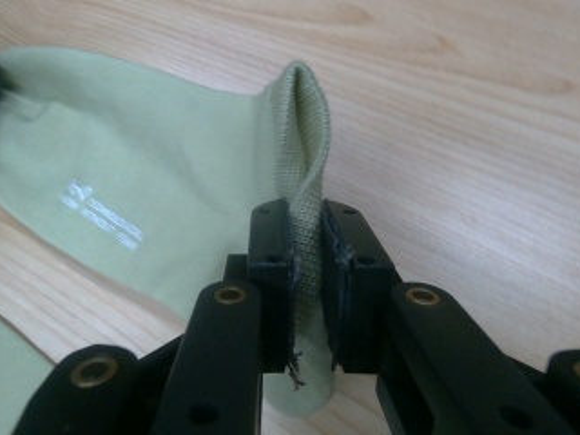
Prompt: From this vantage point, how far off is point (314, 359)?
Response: Around 10.5 cm.

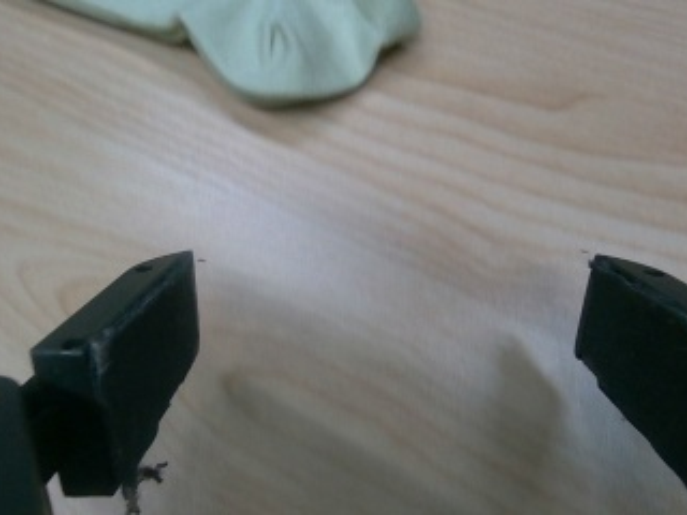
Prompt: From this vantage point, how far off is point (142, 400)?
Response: Around 7.2 cm.

